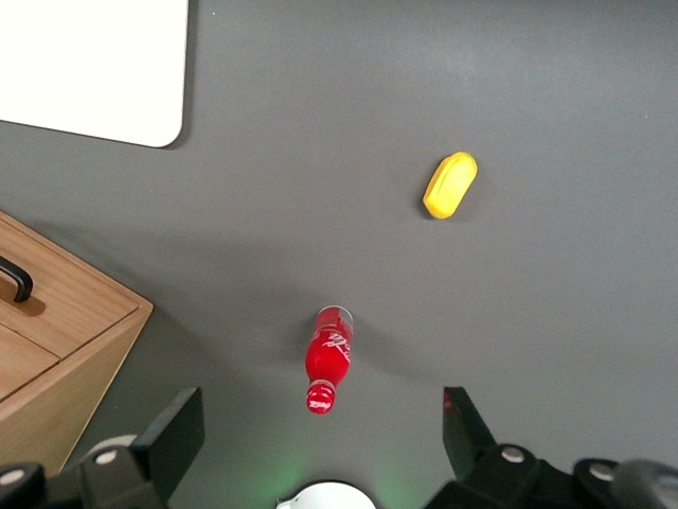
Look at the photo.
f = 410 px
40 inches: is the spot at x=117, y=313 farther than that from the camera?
Nope.

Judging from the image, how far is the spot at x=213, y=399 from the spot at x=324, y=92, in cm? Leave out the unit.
46.9

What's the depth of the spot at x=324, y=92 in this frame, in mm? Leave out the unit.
494

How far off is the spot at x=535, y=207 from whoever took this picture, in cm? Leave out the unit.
52.1

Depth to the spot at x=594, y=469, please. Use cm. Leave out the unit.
8.8

